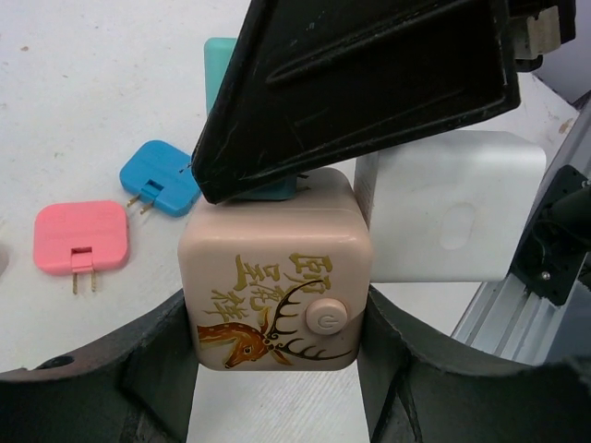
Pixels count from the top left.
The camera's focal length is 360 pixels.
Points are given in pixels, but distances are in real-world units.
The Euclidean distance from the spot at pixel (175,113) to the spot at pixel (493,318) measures 15.0 inches.
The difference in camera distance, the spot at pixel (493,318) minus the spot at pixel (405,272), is 9.2 inches.
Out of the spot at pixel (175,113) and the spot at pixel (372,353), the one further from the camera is the spot at pixel (175,113).
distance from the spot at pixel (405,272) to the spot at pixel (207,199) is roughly 2.8 inches
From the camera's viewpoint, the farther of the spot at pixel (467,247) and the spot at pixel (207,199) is the spot at pixel (467,247).
